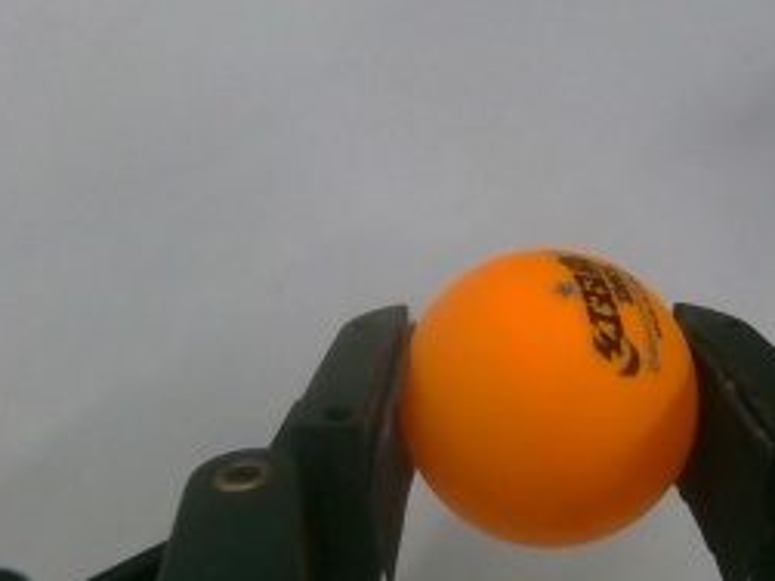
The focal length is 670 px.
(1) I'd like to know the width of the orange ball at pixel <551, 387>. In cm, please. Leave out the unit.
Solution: 3.3
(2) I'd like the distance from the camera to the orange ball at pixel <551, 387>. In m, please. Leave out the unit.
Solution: 0.066
